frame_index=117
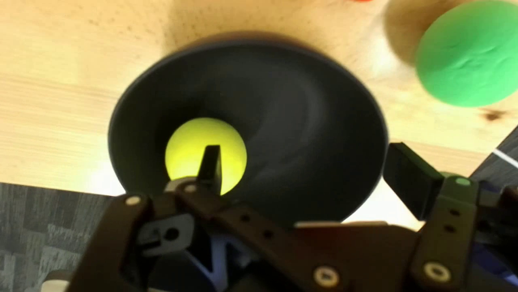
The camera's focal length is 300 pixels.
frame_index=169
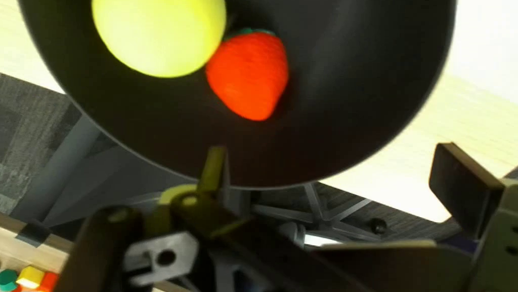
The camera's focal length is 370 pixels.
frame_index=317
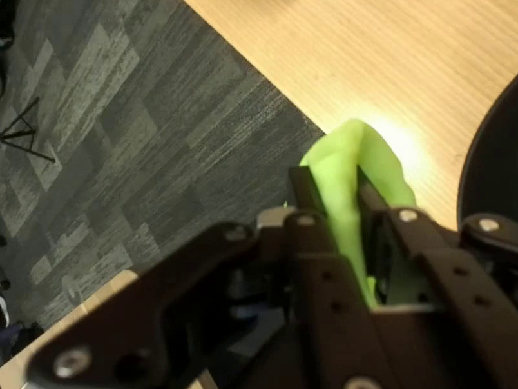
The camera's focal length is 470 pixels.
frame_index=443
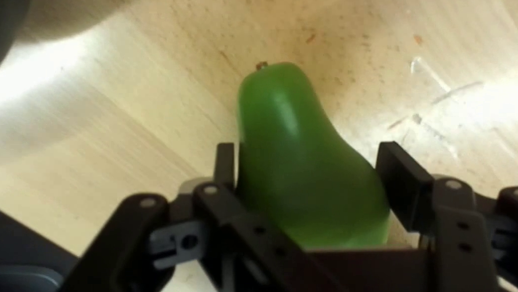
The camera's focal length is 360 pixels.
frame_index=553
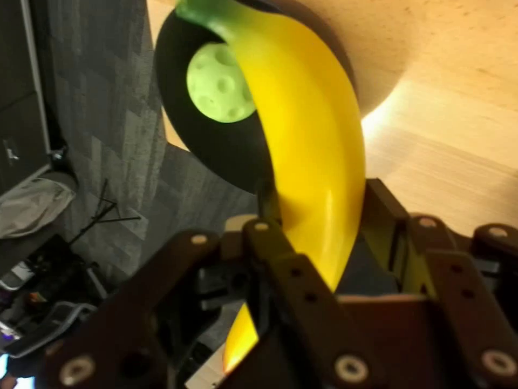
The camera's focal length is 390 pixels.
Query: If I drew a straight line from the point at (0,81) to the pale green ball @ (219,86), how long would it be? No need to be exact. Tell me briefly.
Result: Just about 175 centimetres.
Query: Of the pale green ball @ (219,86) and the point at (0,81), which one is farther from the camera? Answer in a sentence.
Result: That's the point at (0,81).
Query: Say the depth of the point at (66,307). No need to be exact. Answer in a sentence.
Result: That's 352 centimetres.
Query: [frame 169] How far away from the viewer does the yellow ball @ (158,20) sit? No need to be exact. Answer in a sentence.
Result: That's 16 centimetres.
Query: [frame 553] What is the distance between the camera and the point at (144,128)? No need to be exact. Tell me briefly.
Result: Depth: 194 centimetres.
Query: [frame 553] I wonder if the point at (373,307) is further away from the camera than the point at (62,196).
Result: no
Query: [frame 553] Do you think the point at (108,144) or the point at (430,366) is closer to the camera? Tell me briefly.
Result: Looks like the point at (430,366).
